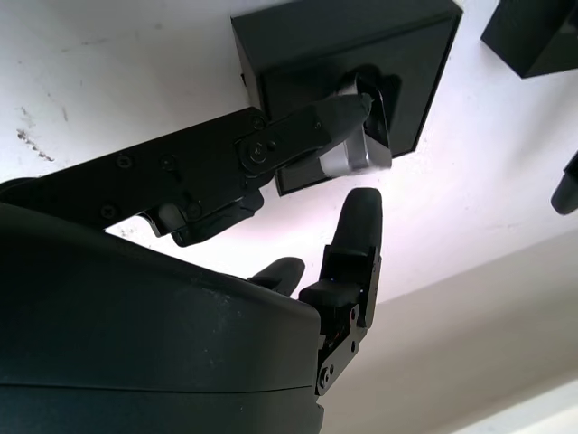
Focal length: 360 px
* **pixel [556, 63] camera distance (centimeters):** 18.9
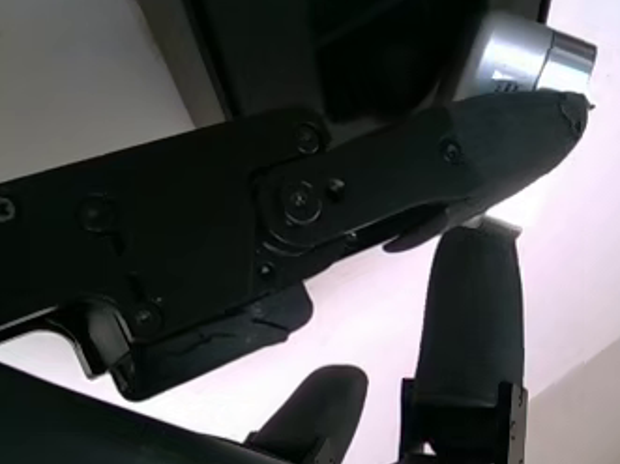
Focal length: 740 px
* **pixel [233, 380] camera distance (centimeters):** 30.7
